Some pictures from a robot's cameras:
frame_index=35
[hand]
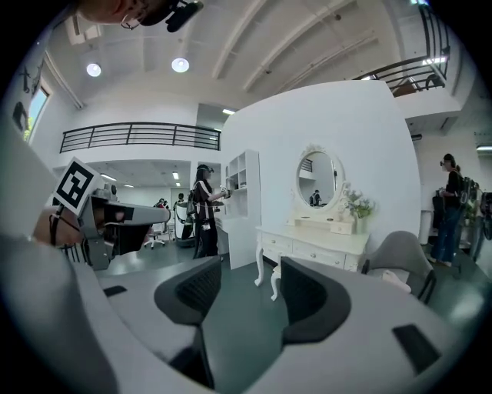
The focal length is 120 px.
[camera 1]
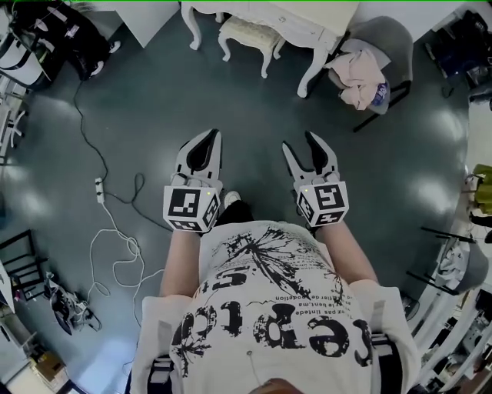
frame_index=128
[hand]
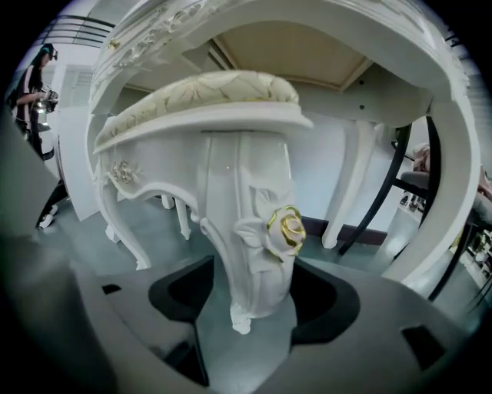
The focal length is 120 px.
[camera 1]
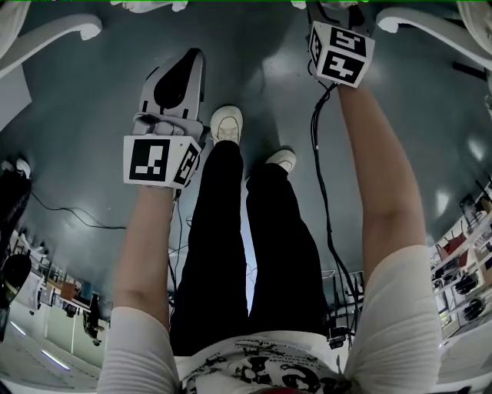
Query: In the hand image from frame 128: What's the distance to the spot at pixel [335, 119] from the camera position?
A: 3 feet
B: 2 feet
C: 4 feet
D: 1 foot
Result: D
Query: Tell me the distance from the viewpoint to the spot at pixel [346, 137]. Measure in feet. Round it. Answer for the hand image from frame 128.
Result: 1 foot
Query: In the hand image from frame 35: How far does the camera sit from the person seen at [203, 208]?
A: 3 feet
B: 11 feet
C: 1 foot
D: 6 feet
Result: D
